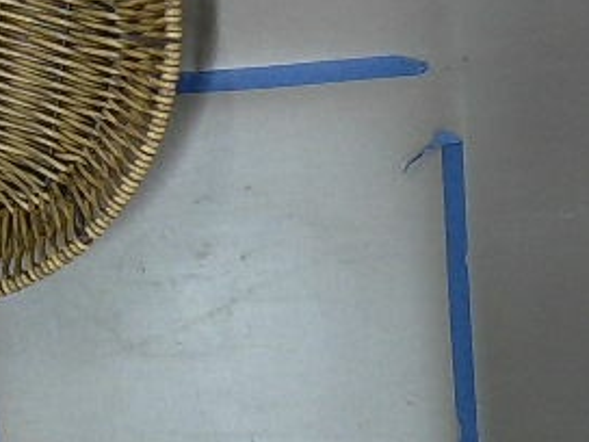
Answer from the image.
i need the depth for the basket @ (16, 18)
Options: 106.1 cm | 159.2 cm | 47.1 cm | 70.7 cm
47.1 cm
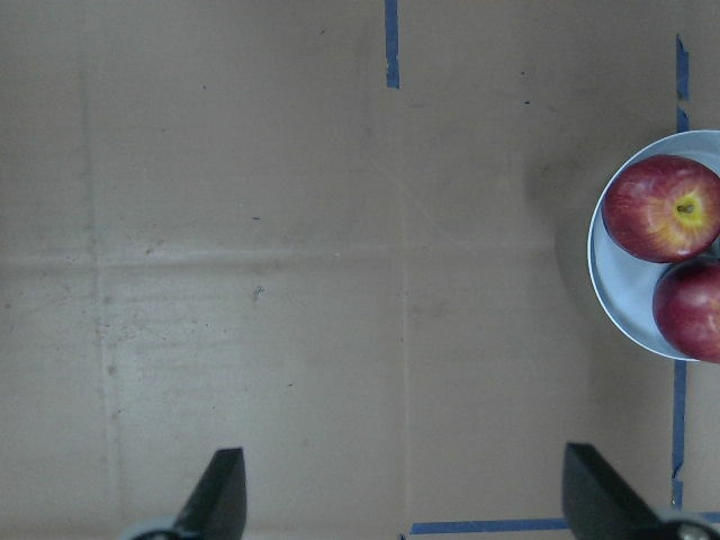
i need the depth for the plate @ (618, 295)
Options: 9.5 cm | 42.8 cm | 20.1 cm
42.8 cm
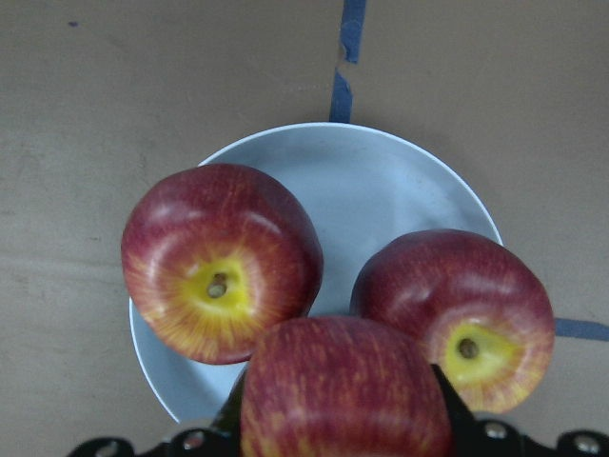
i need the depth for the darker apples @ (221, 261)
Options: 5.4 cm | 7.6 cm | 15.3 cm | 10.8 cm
15.3 cm
